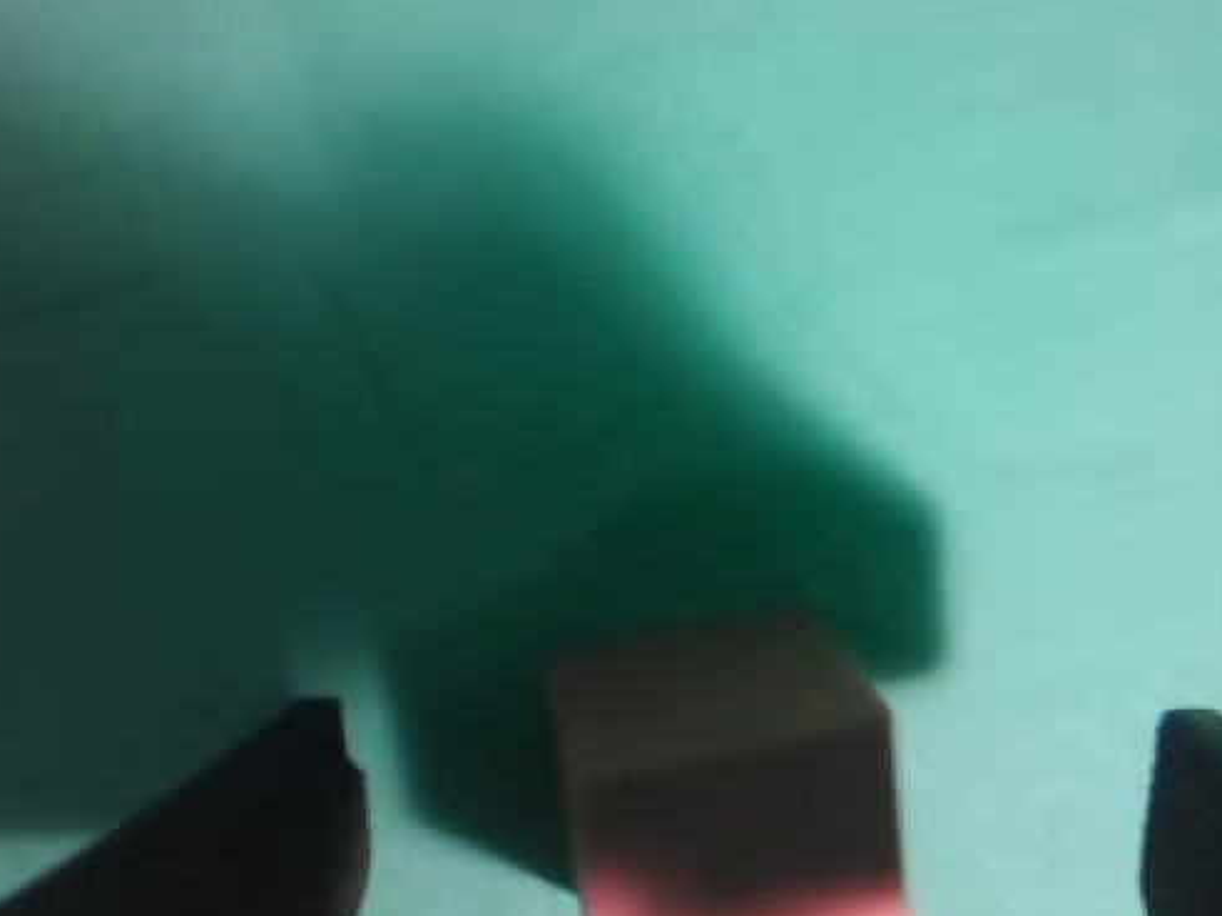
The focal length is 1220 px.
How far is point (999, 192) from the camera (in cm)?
14.0
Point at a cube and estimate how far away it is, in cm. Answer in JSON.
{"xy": [725, 750], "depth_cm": 11.1}
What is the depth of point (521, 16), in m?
0.123
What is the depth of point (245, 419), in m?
0.123
